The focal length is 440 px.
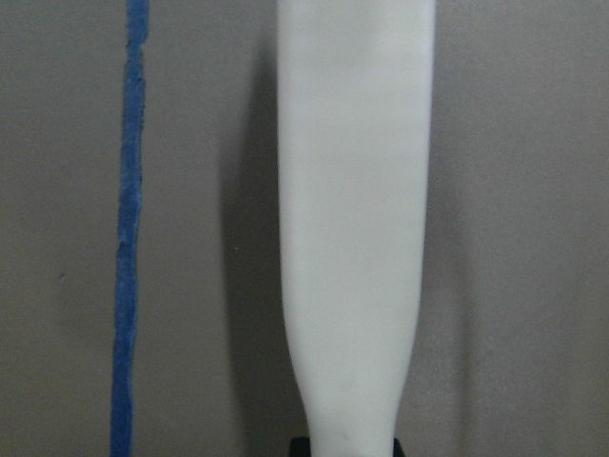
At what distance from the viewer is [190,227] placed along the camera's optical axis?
7.68 inches

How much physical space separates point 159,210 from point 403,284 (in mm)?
124

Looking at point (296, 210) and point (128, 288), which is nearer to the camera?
point (296, 210)

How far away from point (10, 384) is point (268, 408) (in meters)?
0.116

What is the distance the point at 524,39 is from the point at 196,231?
6.61 inches

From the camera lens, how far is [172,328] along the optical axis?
0.643 ft

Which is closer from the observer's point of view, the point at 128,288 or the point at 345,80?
the point at 345,80

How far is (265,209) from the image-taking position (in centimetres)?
19.5

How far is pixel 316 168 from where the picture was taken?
0.359 feet

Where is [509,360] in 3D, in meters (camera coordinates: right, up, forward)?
(0.091, -0.060, 0.196)

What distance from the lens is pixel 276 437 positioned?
197 millimetres

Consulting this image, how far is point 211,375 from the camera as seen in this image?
0.196 metres

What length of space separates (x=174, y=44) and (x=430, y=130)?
0.119 meters

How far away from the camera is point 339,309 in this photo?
0.370 feet

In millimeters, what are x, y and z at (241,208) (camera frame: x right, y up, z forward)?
(-29, 8, 195)

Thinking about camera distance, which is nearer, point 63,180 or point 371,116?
point 371,116

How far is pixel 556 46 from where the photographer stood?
0.634 feet

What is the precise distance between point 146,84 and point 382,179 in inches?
5.26

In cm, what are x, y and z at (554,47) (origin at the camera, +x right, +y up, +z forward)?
(11.0, 7.9, 19.3)

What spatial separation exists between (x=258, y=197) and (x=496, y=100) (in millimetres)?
113

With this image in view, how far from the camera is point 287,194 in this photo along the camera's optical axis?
0.368 feet
